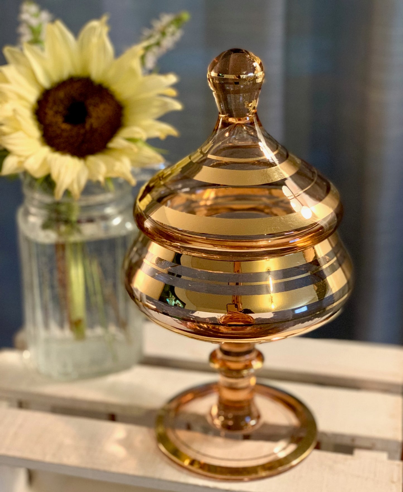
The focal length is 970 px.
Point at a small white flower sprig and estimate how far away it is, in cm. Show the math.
Position in the image: (162, 37)
Endpoints: (142, 65), (183, 11)
Size in the image = √((183 − 142)² + (65 − 11)²) = 68 px
True size ≈ 4.4 cm
Distance = focal length × true size ÷ size in the image = 970 × 4.4 ÷ 68 = 62.8 cm
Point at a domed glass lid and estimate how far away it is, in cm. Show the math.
Position in the image: (238, 183)
Endpoints: (238, 49), (238, 259)
Size in the image = 259 − 49 = 210 px
True size ≈ 11.0 cm
Distance = focal length × true size ÷ size in the image = 970 × 11.0 ÷ 210 = 50.8 cm
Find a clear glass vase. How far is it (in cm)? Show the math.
Position in the image: (77, 279)
Endpoints: (72, 198), (83, 377)
Size in the image = √((83 − 72)² + (377 − 198)²) = 179 px
True size ≈ 12.0 cm
Distance = focal length × true size ÷ size in the image = 970 × 12.0 ÷ 179 = 65.0 cm
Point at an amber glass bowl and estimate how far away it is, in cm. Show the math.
Position in the image: (238, 279)
Endpoints: (235, 477), (238, 49)
Size in the image = √((238 − 235)² + (477 − 49)²) = 428 px
True size ≈ 22.5 cm
Distance = focal length × true size ÷ size in the image = 970 × 22.5 ÷ 428 = 51.0 cm
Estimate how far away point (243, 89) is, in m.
0.49
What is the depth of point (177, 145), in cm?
81.1
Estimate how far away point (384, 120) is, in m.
0.75
